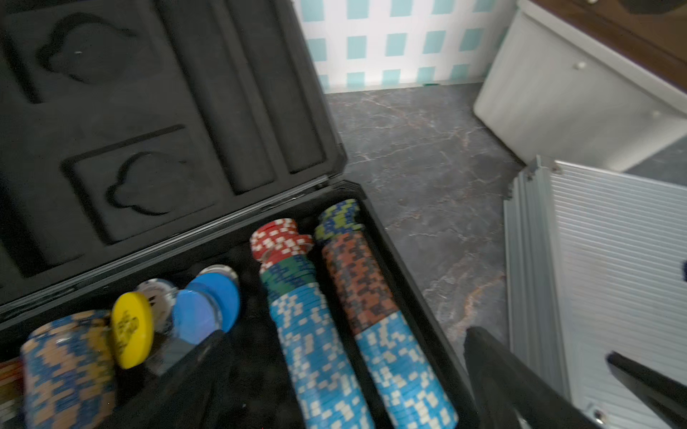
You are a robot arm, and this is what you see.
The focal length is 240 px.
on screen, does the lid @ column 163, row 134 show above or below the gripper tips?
Above
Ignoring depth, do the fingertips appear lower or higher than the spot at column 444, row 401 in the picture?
Higher
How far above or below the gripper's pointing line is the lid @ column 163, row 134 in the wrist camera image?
Up 49 millimetres
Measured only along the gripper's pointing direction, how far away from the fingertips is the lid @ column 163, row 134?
141 millimetres
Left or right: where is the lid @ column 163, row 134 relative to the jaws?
Left
